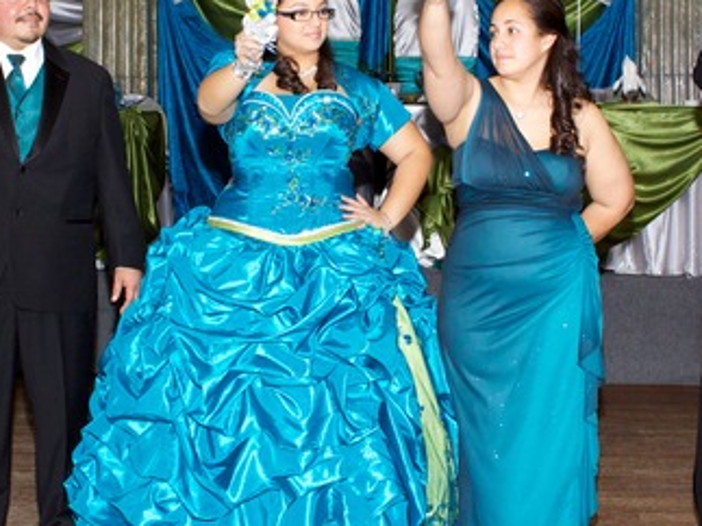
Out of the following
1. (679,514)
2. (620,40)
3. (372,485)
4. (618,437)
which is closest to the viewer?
(372,485)

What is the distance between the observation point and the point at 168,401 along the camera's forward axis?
11.8ft

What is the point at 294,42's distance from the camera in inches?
148

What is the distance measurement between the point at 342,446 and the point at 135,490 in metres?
0.49

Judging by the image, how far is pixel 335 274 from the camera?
12.1 ft

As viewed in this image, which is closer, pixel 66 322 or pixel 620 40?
pixel 66 322

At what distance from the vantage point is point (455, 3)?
334 inches

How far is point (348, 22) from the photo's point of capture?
9.07 m

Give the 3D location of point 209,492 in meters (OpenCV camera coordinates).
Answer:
(-0.32, 0.52, 3.52)

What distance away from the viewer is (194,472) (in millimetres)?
3537

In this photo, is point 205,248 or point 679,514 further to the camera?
point 679,514

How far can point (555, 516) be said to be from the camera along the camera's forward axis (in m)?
3.62

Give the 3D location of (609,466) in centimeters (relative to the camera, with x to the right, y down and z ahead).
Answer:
(88, 69, 525)

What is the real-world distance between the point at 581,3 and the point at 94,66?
20.2 ft

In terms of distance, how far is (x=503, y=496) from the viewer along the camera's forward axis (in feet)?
11.9

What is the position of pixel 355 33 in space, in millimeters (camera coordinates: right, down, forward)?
(26, -1369, 9136)

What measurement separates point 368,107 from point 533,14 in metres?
0.52

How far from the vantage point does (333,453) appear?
3503mm

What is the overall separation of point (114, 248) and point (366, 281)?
27.5 inches

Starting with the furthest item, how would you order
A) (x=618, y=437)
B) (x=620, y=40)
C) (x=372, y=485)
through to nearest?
(x=620, y=40), (x=618, y=437), (x=372, y=485)

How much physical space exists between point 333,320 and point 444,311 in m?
0.27

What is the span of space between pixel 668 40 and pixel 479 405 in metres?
6.15

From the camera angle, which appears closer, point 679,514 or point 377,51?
point 679,514
